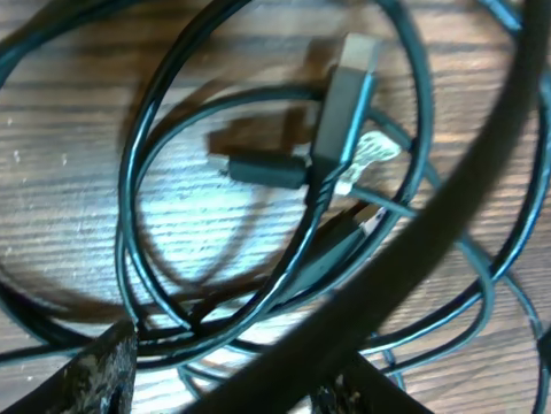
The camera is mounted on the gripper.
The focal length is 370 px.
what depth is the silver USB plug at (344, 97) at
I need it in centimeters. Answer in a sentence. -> Measured from the camera, the silver USB plug at (344, 97) is 8.5 cm away.
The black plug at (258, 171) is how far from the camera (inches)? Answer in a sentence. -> The black plug at (258, 171) appears at a camera distance of 4.0 in.
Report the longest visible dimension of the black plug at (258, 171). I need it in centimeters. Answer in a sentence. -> The overall length of the black plug at (258, 171) works out to 2.7 cm.
